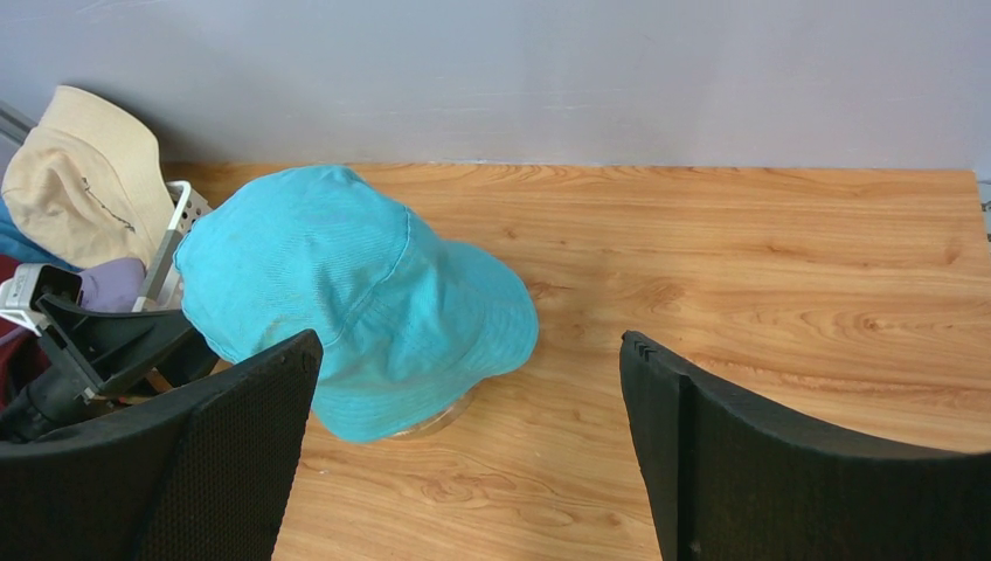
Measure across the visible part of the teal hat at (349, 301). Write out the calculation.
Real span ≈ 20.1 cm
Endpoints: (216, 210), (472, 385)
Apparent span = √((472 - 216)² + (385 - 210)²) = 310 px
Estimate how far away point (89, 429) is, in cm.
7.7
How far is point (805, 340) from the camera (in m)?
0.401
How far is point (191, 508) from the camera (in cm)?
8.4
